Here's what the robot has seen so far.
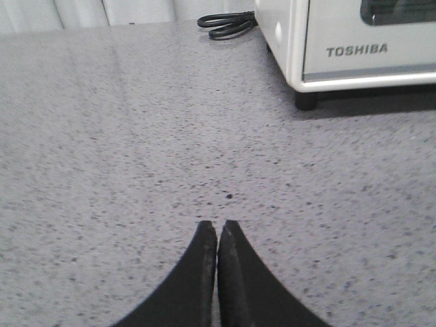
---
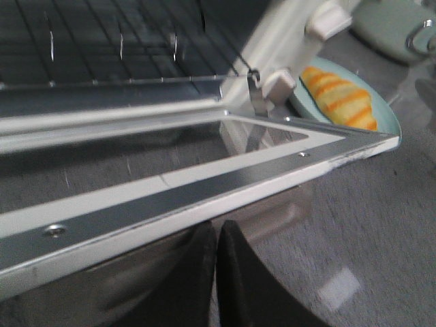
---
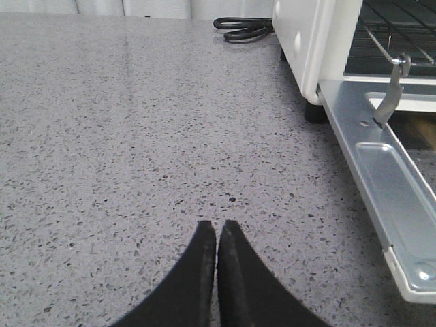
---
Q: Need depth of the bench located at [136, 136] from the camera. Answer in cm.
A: About 25 cm
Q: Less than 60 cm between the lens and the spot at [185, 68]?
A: Yep
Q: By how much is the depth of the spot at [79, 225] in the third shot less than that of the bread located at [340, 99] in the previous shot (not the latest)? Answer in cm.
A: 28 cm
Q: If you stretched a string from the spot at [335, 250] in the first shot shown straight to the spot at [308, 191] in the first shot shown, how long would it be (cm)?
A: About 4 cm
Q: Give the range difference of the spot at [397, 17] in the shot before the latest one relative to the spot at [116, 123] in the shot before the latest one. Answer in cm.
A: About 46 cm
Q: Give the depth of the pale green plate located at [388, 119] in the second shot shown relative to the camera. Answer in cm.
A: About 53 cm
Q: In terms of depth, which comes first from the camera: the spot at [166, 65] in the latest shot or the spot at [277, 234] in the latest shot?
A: The spot at [277, 234] in the latest shot
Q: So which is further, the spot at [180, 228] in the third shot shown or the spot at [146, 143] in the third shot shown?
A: The spot at [146, 143] in the third shot shown
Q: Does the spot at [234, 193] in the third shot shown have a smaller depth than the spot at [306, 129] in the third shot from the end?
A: Yep
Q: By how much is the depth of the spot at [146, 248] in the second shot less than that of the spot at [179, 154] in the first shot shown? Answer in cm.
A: 14 cm
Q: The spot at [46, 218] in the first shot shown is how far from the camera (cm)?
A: About 20 cm
